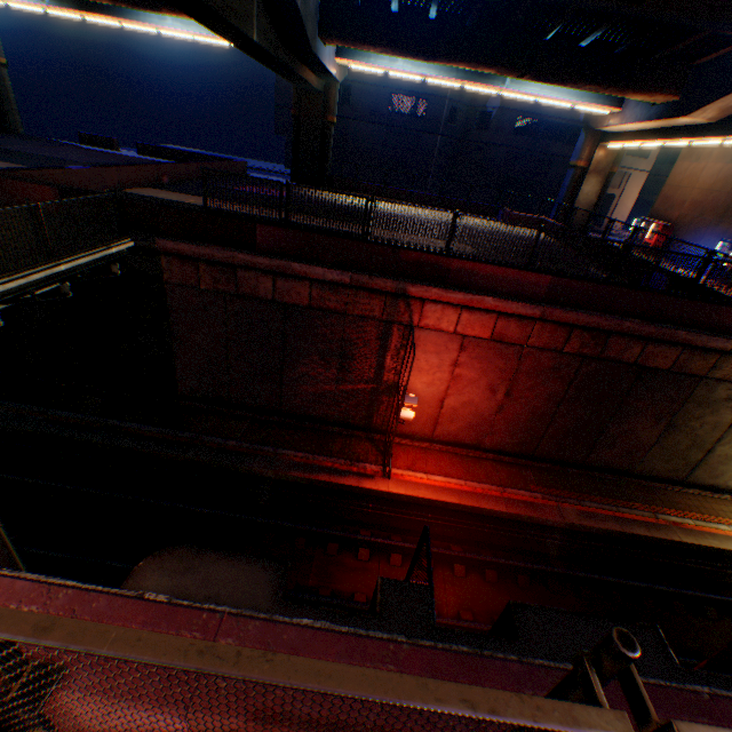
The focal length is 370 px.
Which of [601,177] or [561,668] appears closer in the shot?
[561,668]

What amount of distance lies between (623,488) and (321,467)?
1156cm

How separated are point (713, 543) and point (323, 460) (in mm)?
13571

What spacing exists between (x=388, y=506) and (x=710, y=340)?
1142 cm

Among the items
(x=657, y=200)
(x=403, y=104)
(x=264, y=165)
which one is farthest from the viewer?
(x=264, y=165)

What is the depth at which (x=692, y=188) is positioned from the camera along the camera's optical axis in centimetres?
2406

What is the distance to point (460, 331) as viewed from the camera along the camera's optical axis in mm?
12008

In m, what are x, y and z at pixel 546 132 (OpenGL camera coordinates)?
(18.00, 23.37, -36.56)

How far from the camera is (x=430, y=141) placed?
3716cm

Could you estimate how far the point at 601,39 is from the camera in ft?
55.1

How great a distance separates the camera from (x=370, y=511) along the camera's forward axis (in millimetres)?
12531

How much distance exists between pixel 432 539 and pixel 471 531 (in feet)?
4.62

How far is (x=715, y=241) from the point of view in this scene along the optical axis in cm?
2172

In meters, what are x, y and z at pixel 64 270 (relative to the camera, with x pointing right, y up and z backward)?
(-7.60, 2.41, -9.23)

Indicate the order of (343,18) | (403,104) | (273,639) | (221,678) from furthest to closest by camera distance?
(403,104) > (343,18) > (273,639) > (221,678)

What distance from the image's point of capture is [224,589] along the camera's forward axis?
3396 mm

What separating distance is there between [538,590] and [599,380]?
7.11 m

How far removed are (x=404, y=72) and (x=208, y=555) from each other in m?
27.7

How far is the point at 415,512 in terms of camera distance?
12.4m

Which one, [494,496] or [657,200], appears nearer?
[494,496]

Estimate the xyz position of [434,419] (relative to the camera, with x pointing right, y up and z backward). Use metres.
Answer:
(2.59, -2.03, -13.94)

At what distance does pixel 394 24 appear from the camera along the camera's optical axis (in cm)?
1714
